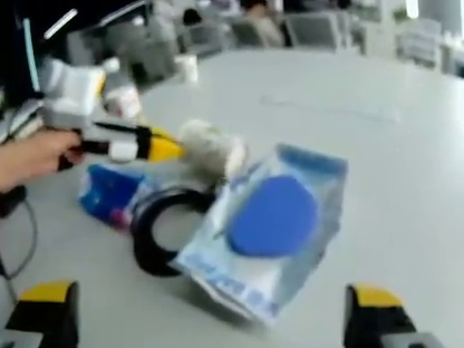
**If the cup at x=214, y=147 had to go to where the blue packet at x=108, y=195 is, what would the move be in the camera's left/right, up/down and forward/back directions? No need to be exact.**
16 cm left; 6 cm down; 4 cm forward.

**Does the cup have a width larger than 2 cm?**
Yes.

